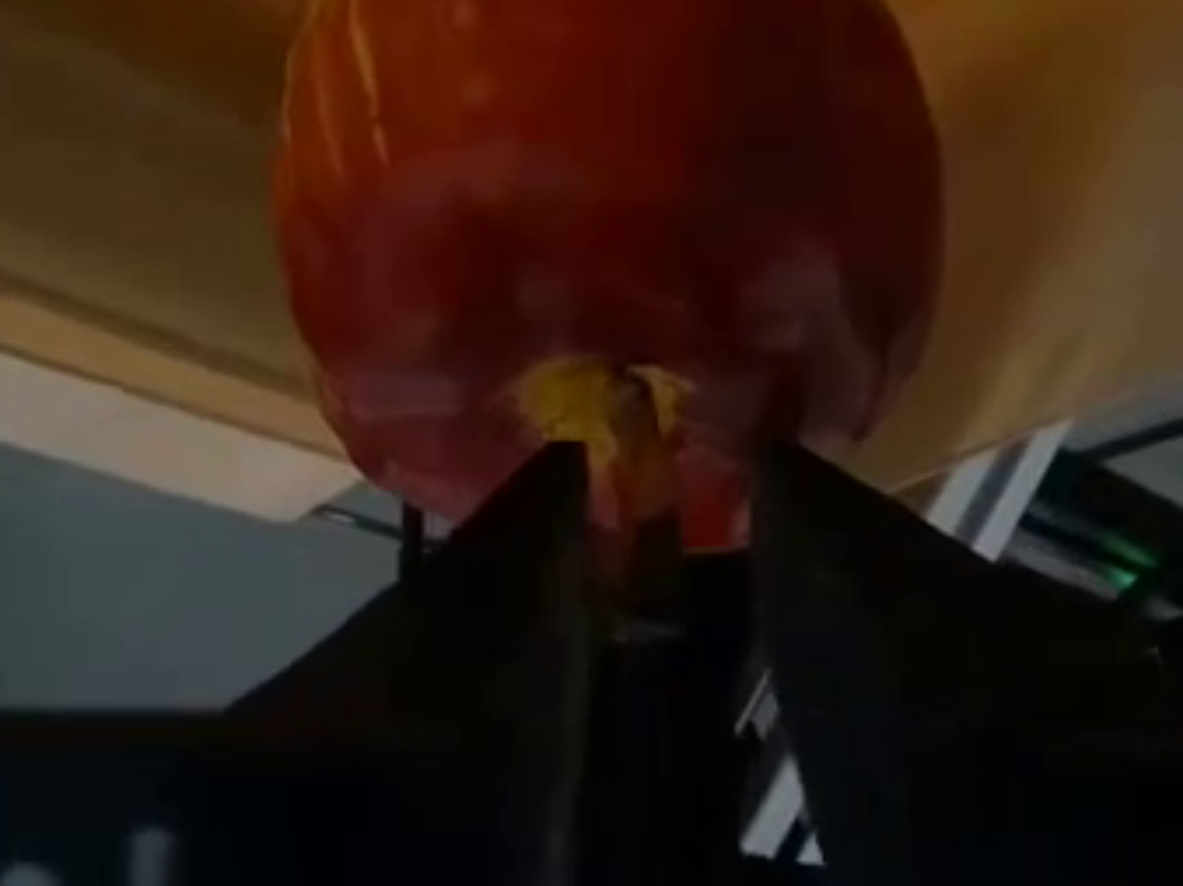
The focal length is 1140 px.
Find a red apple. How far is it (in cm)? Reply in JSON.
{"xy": [607, 166], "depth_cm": 11.2}
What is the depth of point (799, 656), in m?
0.090
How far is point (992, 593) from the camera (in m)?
0.072
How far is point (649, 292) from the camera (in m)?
0.114
